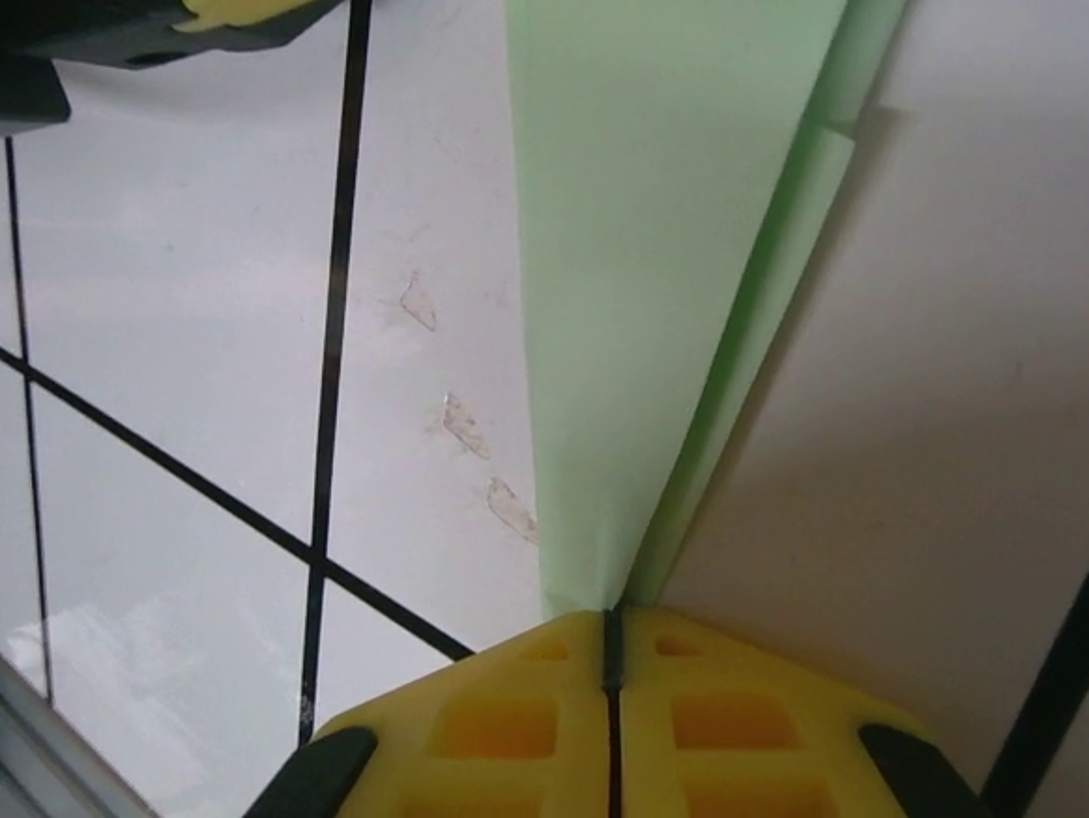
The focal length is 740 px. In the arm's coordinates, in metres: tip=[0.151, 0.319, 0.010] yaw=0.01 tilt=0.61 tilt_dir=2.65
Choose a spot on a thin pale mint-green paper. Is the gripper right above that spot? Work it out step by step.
Thin pale mint-green paper: pixel (816, 163)
Going straight down, the gripper lands at: (622, 642)
Offset right in the picture ≈ 0.025 m
Offset up in the picture ≈ 0.057 m
Picture right, in the arm's axes = (cos(yaw), sin(yaw)) = (cos(0.01), sin(0.01)) = (1.000, 0.010)
Picture up, in the arm's axes = (-sin(yaw), cos(yaw)) = (-0.010, 1.000)
Move = offset right × picture right + offset up × picture up = 0.025 × (1.000, 0.010) + 0.057 × (-0.010, 1.000) = (0.024, 0.057) m
Target = tip + move = (0.151, 0.319) + (0.024, 0.057) = (0.175, 0.376) m
Distance to move = √(0.024² + 0.057²) = 0.062 m
Lined up (within 0.02 m)? 0.062 ≥ 0.02, so no
